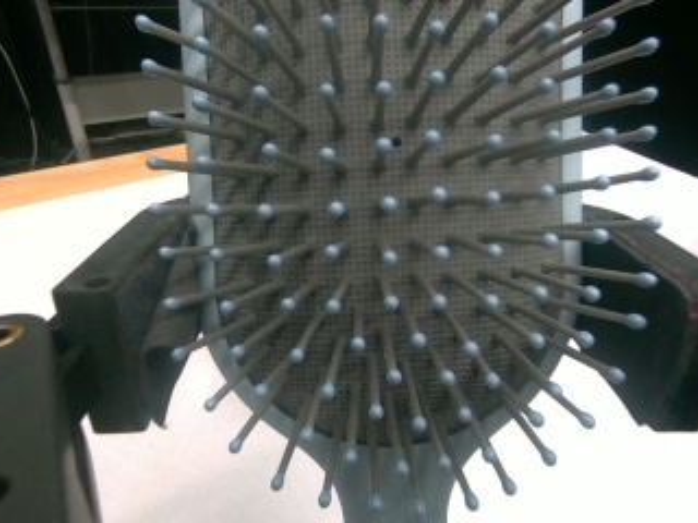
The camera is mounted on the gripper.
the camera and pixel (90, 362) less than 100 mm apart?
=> yep
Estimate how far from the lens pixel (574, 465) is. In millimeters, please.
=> That's 220 mm.
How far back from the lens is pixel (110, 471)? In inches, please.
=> Estimated at 8.0 in.
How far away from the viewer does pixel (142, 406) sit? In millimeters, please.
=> Somewhere near 75 mm.
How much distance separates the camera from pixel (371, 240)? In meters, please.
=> It's 0.091 m away.
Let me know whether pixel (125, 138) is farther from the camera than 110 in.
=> nope
